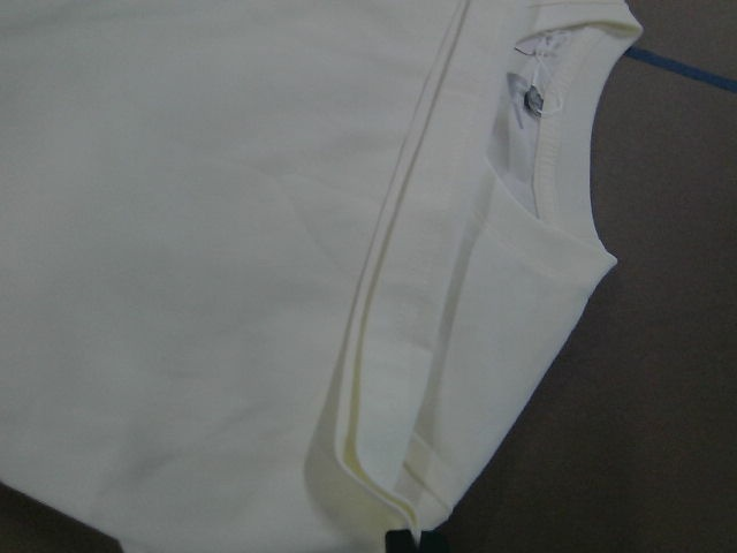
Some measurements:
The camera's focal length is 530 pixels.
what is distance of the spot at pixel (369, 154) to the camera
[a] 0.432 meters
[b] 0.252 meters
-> [b] 0.252 meters
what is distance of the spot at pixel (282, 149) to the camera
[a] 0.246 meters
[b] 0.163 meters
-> [a] 0.246 meters
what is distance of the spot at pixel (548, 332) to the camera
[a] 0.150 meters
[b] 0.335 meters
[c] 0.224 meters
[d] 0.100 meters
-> [c] 0.224 meters
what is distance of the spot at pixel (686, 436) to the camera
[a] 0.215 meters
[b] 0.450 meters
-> [a] 0.215 meters
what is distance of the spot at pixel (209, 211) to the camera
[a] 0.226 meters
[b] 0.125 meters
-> [a] 0.226 meters
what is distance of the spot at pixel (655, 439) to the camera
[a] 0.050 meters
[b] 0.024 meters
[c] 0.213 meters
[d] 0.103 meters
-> [c] 0.213 meters
